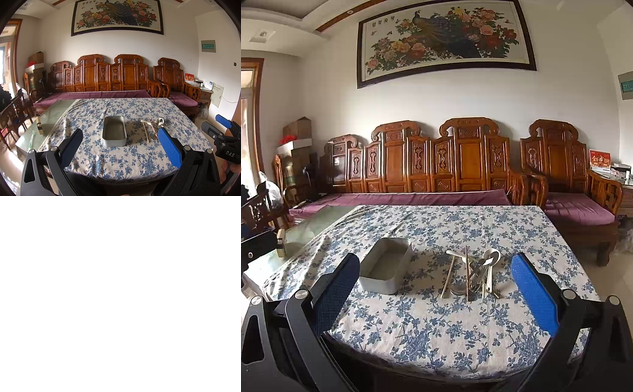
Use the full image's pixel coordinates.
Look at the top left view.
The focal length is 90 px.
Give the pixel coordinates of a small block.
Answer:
(39, 125)

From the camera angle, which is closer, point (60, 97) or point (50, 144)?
point (50, 144)

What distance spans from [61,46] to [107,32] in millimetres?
976

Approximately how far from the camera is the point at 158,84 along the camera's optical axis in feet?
3.520

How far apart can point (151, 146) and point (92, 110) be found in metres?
0.552

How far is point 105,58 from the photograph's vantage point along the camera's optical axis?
1.518 m

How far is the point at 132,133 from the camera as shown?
0.518 meters

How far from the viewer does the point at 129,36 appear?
4.444ft

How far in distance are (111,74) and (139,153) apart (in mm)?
1396

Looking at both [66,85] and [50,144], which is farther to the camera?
[66,85]

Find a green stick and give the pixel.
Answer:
[31,140]

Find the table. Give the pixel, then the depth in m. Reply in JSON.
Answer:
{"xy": [135, 165], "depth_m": 0.327}

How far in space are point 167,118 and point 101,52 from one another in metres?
1.491

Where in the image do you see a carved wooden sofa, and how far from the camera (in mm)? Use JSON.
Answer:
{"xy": [105, 78], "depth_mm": 1564}

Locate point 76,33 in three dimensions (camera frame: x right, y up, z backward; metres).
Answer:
(-0.853, 1.331, -1.264)

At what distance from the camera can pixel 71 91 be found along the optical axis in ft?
5.240

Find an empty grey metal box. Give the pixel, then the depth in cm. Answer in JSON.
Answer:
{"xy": [114, 131], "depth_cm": 53.7}

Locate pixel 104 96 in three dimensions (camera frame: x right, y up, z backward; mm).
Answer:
(-230, 87, -1350)

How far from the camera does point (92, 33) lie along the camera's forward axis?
1.308 m

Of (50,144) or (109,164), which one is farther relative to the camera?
(50,144)

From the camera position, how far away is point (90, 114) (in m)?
0.704

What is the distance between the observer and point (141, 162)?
338 mm
